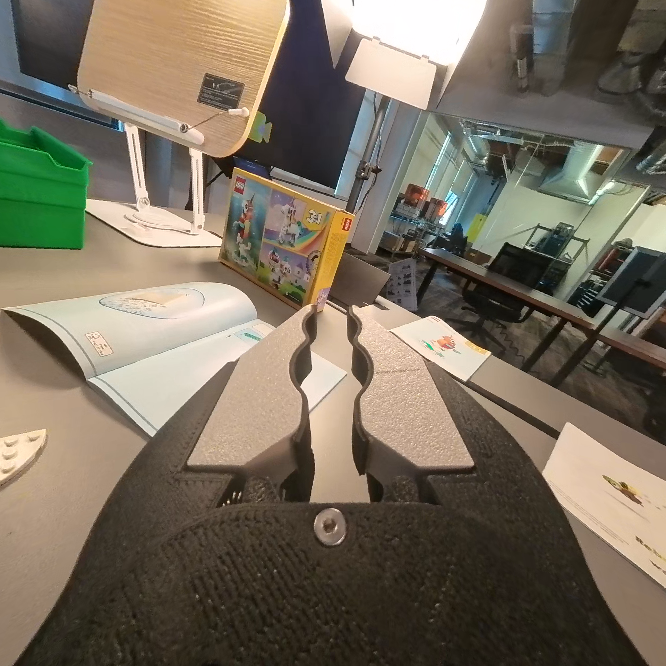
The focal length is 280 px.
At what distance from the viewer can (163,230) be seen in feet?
1.62

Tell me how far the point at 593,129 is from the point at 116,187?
5.28 m

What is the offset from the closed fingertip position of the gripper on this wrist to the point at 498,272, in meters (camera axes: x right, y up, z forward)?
(1.652, 0.593, 2.633)

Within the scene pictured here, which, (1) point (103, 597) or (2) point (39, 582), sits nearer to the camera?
(1) point (103, 597)

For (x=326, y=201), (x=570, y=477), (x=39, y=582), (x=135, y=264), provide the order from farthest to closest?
1. (x=326, y=201)
2. (x=135, y=264)
3. (x=570, y=477)
4. (x=39, y=582)

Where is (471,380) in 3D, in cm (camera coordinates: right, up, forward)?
(19.0, -6.4, 38.2)

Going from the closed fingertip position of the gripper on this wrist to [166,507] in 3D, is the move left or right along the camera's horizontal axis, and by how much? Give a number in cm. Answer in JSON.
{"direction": "left", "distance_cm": 3.3}

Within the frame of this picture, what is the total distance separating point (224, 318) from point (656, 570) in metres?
0.41

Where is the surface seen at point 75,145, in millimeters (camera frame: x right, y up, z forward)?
(-1861, 1359, 2022)

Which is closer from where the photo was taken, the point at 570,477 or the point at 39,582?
the point at 39,582

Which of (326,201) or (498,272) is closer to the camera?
(498,272)

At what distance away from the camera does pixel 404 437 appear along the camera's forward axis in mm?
70

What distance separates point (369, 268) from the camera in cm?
54.7

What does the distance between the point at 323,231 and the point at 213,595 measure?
1.122 ft

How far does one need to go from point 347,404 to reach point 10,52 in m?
2.95

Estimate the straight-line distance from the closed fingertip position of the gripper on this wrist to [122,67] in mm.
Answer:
589

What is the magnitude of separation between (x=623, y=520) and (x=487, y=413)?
0.29 metres

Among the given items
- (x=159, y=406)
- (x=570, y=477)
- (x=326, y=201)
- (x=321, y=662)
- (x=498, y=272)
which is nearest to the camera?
(x=321, y=662)

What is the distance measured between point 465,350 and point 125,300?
461mm

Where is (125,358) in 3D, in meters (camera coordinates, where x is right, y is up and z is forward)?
(-0.155, -0.019, 0.208)

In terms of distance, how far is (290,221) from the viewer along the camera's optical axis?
14.36 inches

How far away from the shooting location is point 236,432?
72 mm

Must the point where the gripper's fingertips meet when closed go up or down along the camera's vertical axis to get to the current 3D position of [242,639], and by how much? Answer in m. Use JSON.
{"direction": "down", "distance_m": 0.056}

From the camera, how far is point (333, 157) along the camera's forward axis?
2031 millimetres

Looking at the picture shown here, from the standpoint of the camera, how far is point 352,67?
1.844 feet

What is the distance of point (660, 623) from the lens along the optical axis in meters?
0.17

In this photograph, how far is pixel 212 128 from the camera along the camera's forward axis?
40.2 centimetres
